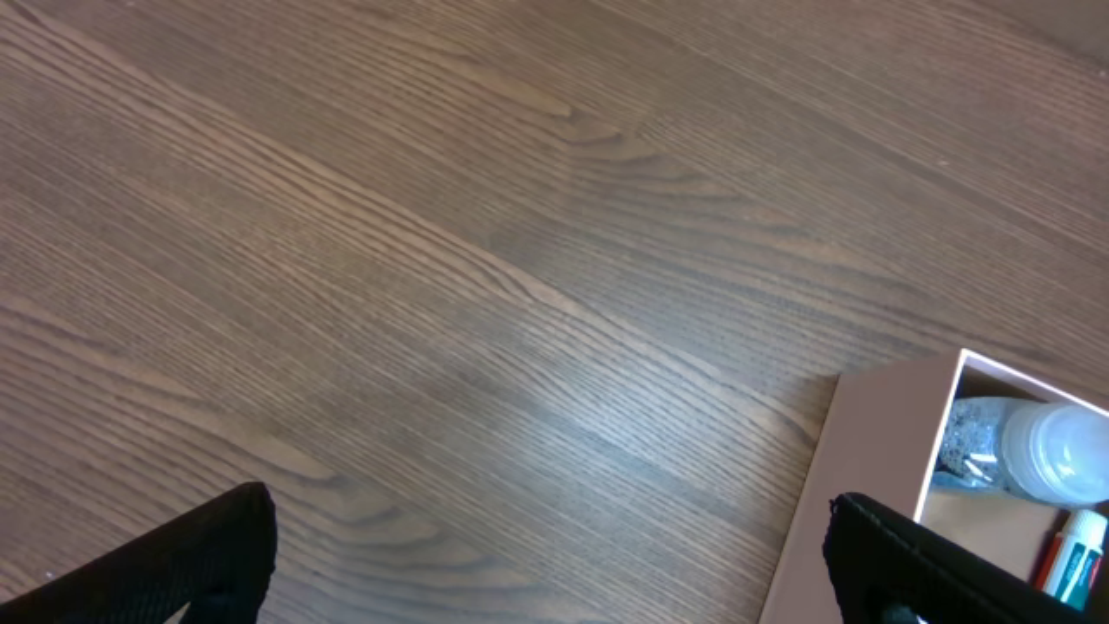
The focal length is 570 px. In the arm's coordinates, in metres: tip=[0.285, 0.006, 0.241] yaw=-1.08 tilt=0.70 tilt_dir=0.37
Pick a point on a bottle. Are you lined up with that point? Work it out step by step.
Bottle: pixel (1023, 448)
Going straight down, the gripper lands at: (510, 468)
Error right in the image ≈ 0.217 m
Error up in the image ≈ 0.013 m
Image right, in the arm's axes = (cos(yaw), sin(yaw)) = (cos(-1.08), sin(-1.08)) = (0.471, -0.882)
Image up, in the arm's axes = (-sin(yaw), cos(yaw)) = (0.882, 0.471)
Move = error right × image right + error up × image up = 0.217 × (0.471, -0.882) + 0.013 × (0.882, 0.471) = (0.114, -0.185) m
Target = tip + move = (0.285, 0.006) + (0.114, -0.185) = (0.399, -0.179) m
Length of the move = √(0.114² + (-0.185)²) = 0.217 m
Lined up (within 0.02 m)? 0.217 ≥ 0.02, so no
